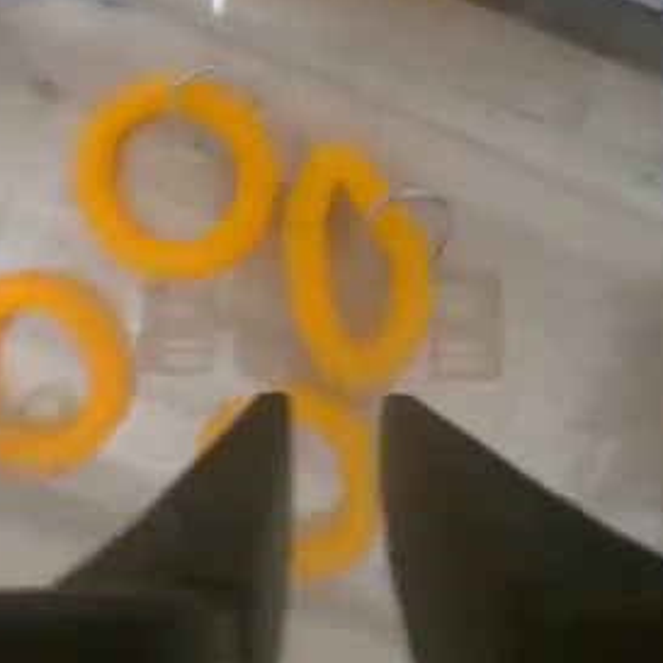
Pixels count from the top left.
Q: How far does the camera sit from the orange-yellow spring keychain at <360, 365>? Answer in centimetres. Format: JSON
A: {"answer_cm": 21.3}
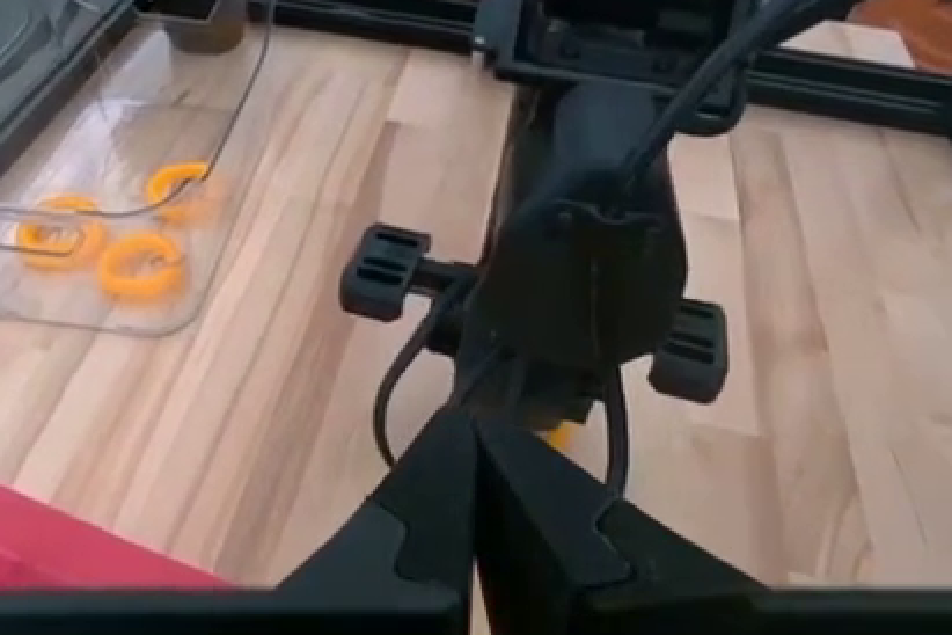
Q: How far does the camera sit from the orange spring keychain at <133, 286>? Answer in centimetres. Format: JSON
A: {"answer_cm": 46.4}
